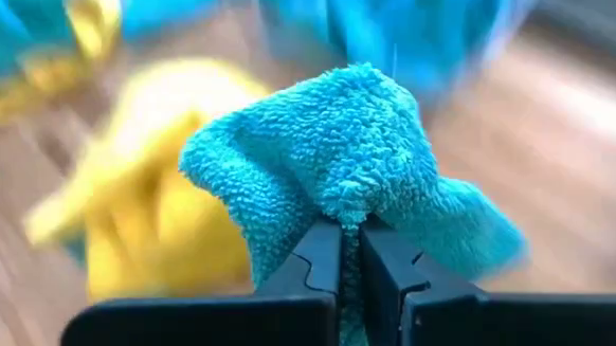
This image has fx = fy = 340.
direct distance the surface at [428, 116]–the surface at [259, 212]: 24.9 centimetres
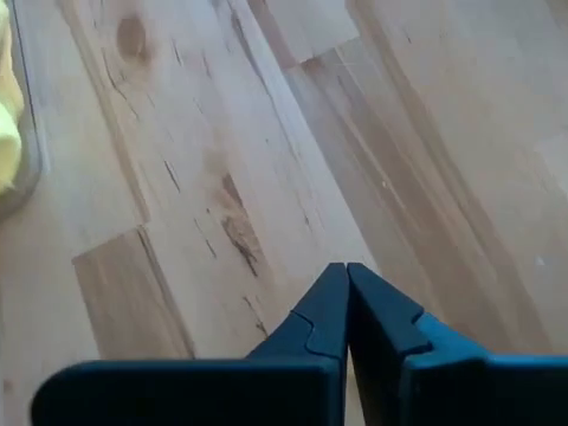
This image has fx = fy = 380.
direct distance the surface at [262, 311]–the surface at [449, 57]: 15.2 centimetres
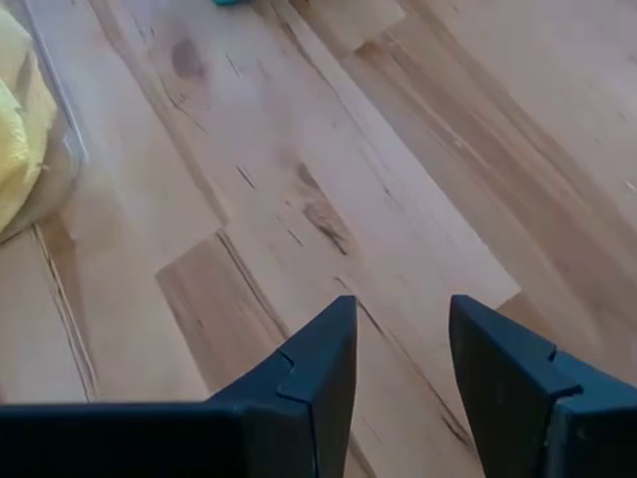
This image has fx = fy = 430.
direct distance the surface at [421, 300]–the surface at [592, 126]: 10.8 centimetres
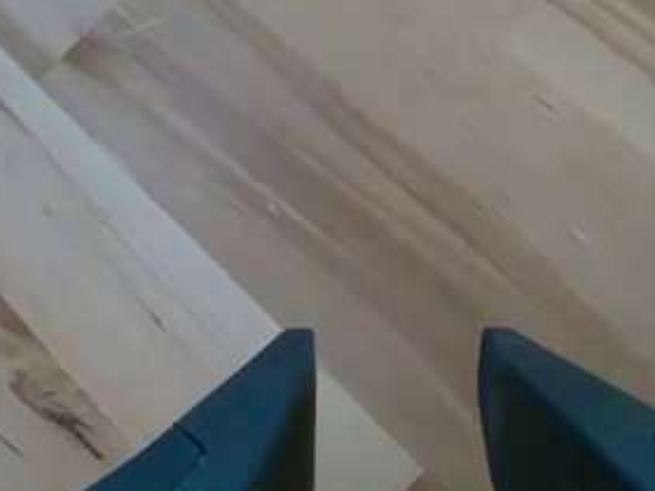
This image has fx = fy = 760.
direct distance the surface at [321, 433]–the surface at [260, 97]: 8.6 centimetres
